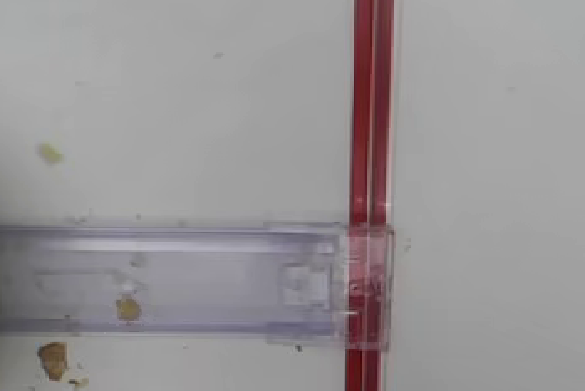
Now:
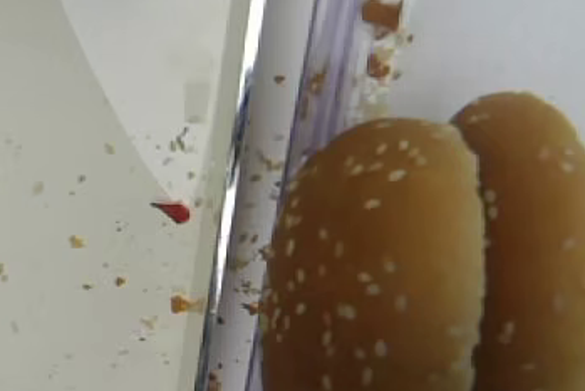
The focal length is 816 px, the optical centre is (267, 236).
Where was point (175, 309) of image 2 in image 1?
out of view
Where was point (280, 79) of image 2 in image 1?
out of view
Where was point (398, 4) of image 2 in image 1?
out of view
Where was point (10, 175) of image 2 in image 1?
out of view
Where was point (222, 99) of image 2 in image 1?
out of view
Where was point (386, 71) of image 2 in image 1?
out of view
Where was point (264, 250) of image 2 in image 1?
out of view
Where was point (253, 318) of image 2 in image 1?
out of view
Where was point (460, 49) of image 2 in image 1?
out of view
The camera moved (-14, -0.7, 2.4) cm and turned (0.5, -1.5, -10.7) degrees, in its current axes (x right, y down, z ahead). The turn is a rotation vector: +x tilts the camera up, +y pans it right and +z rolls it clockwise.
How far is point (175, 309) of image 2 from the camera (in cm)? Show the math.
Same point in image 1: out of view, so can't triangulate
Depth ~ 23.9 cm
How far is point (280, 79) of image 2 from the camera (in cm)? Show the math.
Same point in image 1: out of view, so can't triangulate
Depth ~ 21.6 cm
